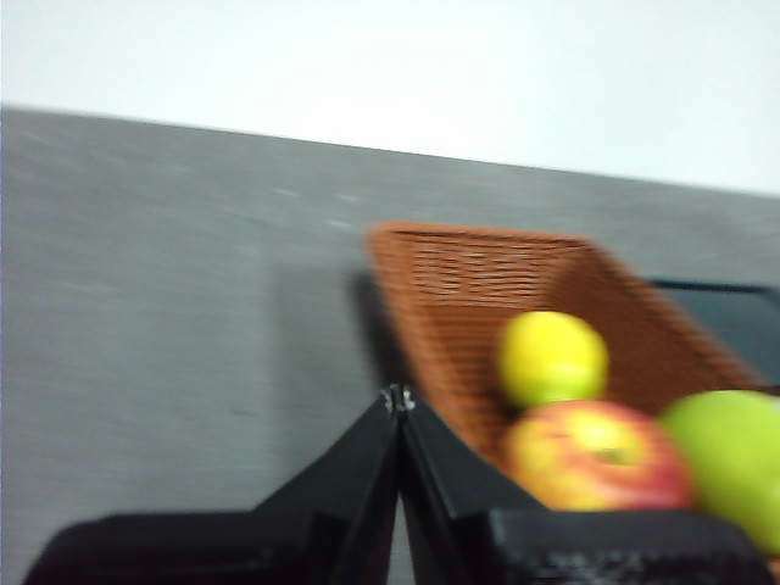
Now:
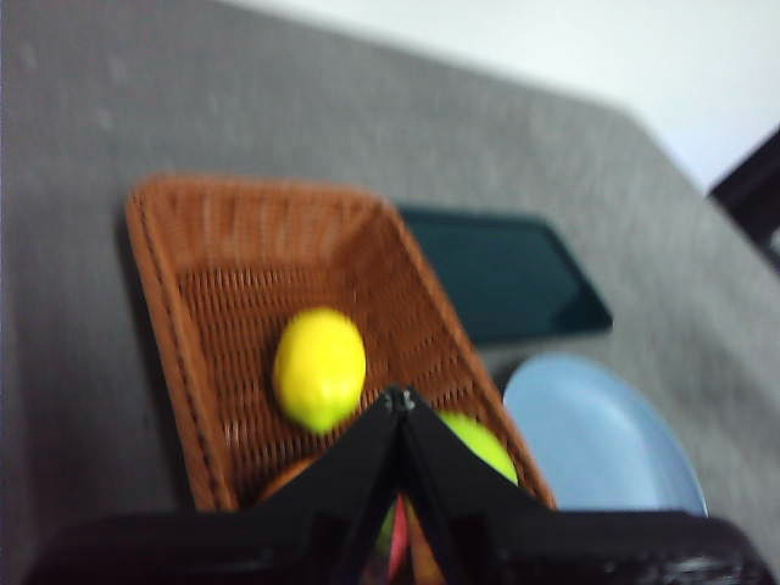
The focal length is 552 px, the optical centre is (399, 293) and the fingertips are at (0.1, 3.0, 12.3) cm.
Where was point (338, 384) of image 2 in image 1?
[568, 361]
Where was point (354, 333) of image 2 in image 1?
[576, 329]
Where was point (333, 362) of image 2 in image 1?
[559, 346]
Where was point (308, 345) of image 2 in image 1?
[529, 333]
